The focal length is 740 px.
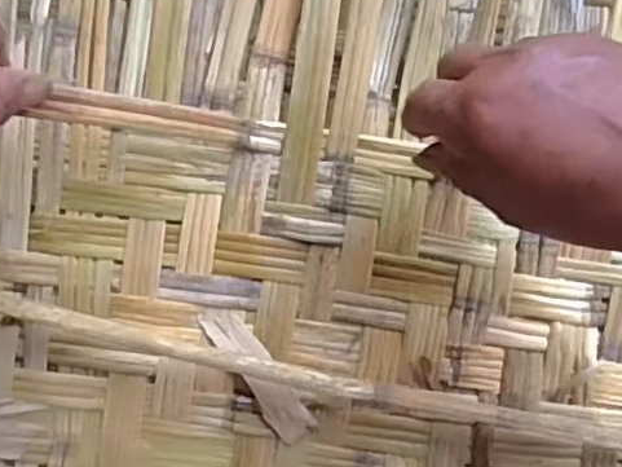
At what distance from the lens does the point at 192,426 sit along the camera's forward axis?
0.40 metres

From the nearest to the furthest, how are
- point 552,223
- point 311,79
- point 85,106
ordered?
1. point 552,223
2. point 85,106
3. point 311,79

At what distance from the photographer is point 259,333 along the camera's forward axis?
0.41 m

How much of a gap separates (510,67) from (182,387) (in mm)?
243

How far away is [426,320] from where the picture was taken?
0.41 m

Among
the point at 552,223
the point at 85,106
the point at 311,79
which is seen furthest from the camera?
the point at 311,79

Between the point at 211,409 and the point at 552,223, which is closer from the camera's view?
the point at 552,223

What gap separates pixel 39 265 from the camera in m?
0.39

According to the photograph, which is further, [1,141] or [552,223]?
[1,141]

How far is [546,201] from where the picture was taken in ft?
0.87

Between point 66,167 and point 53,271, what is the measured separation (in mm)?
55

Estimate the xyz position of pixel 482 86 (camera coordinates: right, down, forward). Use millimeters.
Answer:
(64, -55, 273)

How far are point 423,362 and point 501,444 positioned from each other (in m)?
0.07

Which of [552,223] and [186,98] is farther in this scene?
[186,98]

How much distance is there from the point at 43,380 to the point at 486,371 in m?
0.24

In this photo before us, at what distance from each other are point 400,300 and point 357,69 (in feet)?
0.42

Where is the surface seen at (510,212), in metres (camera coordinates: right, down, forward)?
(0.077, -0.008, 0.284)

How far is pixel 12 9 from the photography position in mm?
378

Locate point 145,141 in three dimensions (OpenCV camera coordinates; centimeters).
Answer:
(-8.7, -4.9, 39.3)

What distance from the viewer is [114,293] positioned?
39.8cm

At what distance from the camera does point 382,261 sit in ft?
1.34

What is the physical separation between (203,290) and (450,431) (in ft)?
0.52

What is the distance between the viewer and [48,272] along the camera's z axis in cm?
39.3
